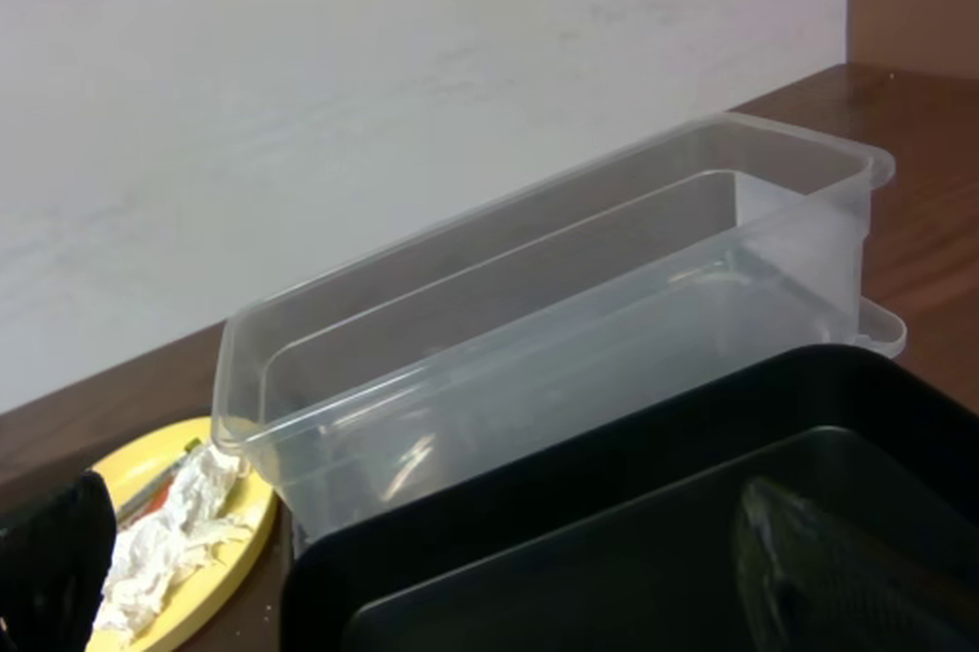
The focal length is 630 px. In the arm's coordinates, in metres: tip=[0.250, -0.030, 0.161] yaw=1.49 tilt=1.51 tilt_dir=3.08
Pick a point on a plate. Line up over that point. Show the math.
Plate: pixel (142, 459)
Going straight down, the gripper lands: below the picture
Offset right in the picture ≈ -0.262 m
Offset up in the picture ≈ 0.265 m
Picture right, in the arm's axes = (cos(yaw), sin(yaw)) = (cos(1.49), sin(1.49)) = (0.081, 0.997)
Picture up, in the arm's axes = (-sin(yaw), cos(yaw)) = (-0.997, 0.081)
Move = offset right × picture right + offset up × picture up = -0.262 × (0.081, 0.997) + 0.265 × (-0.997, 0.081) = (-0.285, -0.240) m
Goal = tip + move = (0.250, -0.030) + (-0.285, -0.240) = (-0.035, -0.270) m
Distance to move = √((-0.285)² + (-0.240)²) = 0.373 m
Lined up to begin with (within 0.02 m)? 0.373 ≥ 0.02, so no
